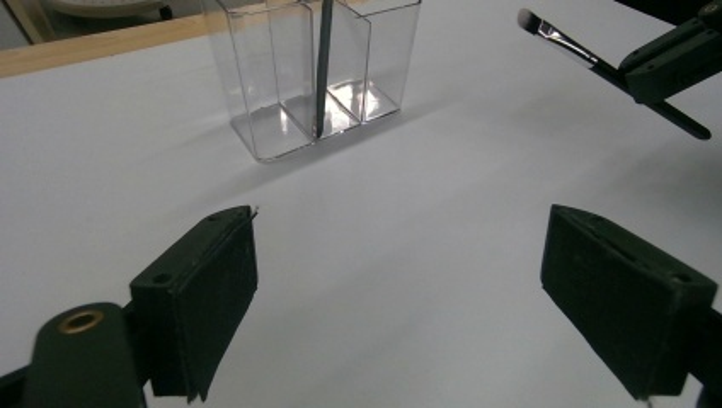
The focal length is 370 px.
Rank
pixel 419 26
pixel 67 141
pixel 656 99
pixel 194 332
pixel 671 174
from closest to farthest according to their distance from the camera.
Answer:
pixel 194 332, pixel 656 99, pixel 67 141, pixel 671 174, pixel 419 26

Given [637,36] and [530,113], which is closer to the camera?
[530,113]

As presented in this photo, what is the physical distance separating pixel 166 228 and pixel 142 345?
17.0 centimetres

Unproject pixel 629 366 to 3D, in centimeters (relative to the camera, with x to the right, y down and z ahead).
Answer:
(5.0, 3.0, 6.8)

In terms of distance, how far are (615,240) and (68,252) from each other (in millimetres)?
250

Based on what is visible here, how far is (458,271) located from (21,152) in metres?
0.299

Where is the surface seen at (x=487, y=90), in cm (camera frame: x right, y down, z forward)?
(11.5, -10.3, 33.4)

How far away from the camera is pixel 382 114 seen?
0.295 m

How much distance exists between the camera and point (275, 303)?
192mm

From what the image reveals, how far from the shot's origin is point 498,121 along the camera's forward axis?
307mm

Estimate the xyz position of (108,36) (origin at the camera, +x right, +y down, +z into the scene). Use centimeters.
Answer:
(-26.8, -17.8, 38.8)

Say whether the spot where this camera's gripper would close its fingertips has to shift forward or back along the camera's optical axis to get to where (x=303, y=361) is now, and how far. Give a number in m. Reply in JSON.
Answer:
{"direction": "forward", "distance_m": 0.061}

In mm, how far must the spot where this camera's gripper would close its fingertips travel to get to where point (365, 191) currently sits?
134

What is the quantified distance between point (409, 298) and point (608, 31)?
17.28 inches

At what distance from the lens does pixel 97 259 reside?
201mm

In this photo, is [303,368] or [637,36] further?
[637,36]

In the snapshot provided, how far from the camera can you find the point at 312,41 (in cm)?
21.1

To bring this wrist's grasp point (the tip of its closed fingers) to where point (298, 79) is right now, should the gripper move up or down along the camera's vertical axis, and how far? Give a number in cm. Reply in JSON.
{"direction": "up", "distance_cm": 8.4}

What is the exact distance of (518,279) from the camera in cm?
21.1

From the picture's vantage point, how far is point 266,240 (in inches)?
8.53

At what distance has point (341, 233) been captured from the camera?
8.80 inches

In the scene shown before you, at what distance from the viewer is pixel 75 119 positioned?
0.896ft

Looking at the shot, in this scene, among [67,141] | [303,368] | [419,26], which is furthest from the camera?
[419,26]

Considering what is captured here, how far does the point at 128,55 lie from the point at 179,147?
0.145 m

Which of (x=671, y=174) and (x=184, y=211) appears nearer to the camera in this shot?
(x=184, y=211)

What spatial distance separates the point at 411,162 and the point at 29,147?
0.870ft

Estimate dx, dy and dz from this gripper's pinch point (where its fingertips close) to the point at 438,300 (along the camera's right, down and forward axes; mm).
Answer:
(32, 44, 86)
